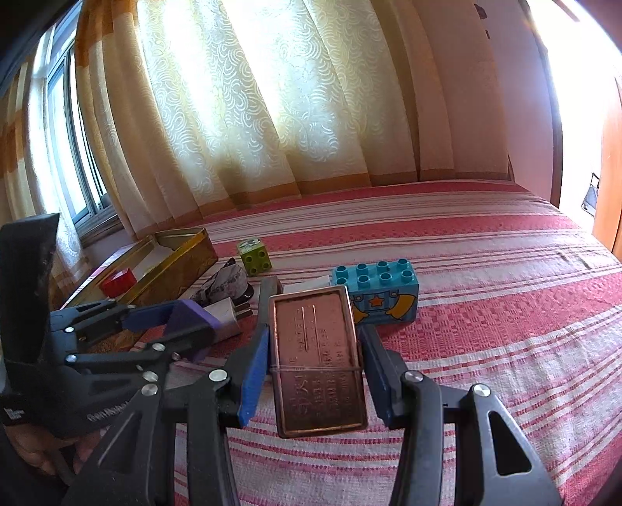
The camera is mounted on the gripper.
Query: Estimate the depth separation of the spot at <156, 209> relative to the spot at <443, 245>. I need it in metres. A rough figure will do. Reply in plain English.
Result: The range offset of the spot at <156, 209> beyond the spot at <443, 245> is 0.28m.
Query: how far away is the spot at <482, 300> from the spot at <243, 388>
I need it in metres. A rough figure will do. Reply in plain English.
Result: The distance of the spot at <243, 388> from the spot at <482, 300> is about 0.20m.
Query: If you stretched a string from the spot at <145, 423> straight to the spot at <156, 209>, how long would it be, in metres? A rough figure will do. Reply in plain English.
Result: Going straight from the spot at <145, 423> to the spot at <156, 209> covers 0.65m.
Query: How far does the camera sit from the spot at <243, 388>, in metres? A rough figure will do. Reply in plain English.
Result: The range from the camera to the spot at <243, 388> is 0.07m.
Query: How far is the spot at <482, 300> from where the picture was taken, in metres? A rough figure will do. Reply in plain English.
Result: The spot at <482, 300> is at a depth of 0.17m.
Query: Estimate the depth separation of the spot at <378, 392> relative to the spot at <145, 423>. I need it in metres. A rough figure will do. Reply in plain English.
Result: The spot at <378, 392> is farther from the camera than the spot at <145, 423> by 0.03m.
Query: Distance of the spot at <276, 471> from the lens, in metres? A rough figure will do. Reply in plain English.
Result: The camera sees the spot at <276, 471> at a depth of 0.10m.
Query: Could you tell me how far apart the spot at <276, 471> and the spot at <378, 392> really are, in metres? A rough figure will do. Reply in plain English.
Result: The spot at <276, 471> and the spot at <378, 392> are 0.09m apart.
